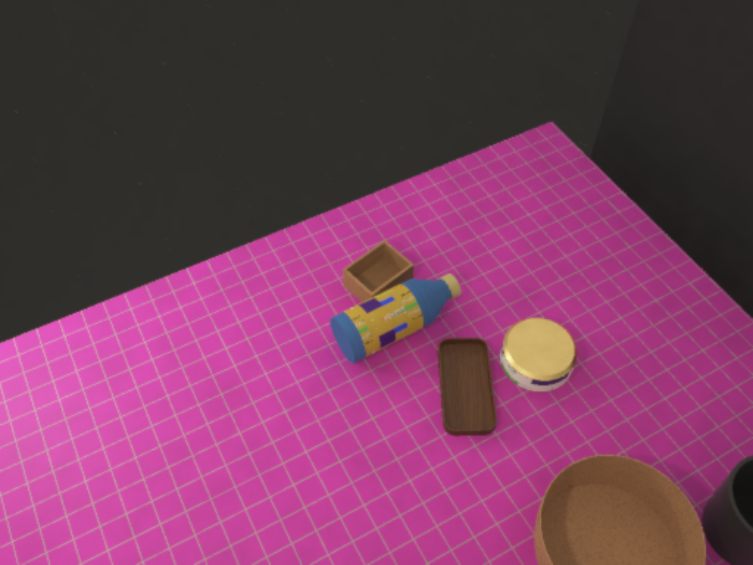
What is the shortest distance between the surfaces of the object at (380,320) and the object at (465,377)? 0.9 inches.
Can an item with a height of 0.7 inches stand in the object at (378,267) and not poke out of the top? Yep.
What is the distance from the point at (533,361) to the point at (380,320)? 7.1 inches.
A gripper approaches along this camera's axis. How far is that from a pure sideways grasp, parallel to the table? 53 deg.
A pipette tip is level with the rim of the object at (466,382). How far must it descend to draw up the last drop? 0.4 inches.
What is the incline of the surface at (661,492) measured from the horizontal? 86 deg.
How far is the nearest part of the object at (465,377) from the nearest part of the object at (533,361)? 0.6 inches.
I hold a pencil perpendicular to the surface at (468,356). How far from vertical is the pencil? 0 deg.
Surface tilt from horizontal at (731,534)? 88 deg.
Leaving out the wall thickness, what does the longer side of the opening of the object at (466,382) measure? 4.6 inches.
